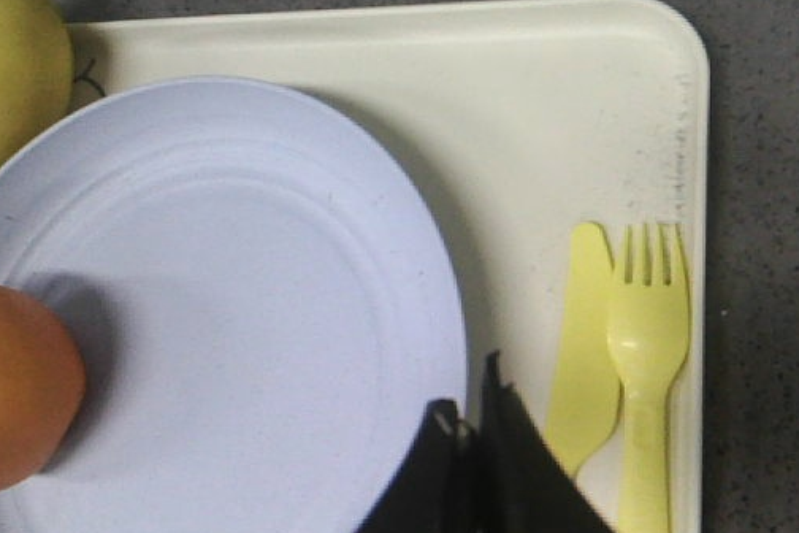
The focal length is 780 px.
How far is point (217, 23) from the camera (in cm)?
32.3
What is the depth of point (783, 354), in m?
0.244
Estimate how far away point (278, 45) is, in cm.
32.2
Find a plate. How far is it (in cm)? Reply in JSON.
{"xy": [238, 257], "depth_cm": 30.1}
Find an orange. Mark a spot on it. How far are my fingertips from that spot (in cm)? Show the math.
Where the fingertips would meet: pixel (481, 457), depth ≈ 11.7 cm
Orange: pixel (19, 360), depth ≈ 25.7 cm
Ahead = object depth - fingertip depth = 25.7 - 11.7 = 14.0 cm
Right of the fingertips ≈ -14.7 cm
Down from the fingertips ≈ 0.6 cm
Total distance = sqrt(ahead^2 + right^2 + down^2) = sqrt(14.0^2 + (-14.7)^2 + 0.6^2) = 20.3 cm
